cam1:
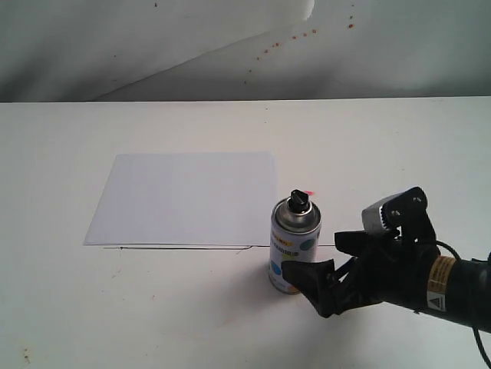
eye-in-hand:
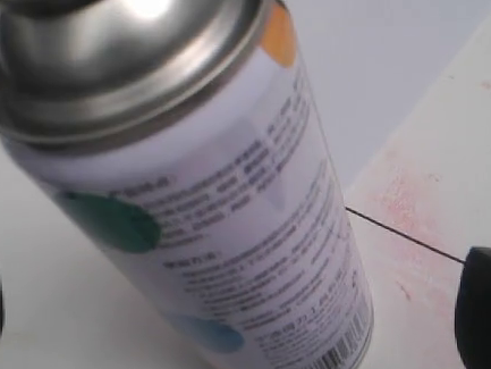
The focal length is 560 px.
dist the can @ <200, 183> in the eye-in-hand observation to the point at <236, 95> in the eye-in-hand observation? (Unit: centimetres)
1.6 centimetres

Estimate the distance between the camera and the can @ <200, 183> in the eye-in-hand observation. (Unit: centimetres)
9.5 centimetres

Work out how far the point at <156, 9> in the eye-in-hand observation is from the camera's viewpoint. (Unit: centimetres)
8.5 centimetres

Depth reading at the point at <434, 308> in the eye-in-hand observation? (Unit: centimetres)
19.2 centimetres

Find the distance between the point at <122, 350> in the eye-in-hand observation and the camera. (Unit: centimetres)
21.4 centimetres

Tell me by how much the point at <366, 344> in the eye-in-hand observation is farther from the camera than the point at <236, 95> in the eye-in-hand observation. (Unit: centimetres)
9.7 centimetres

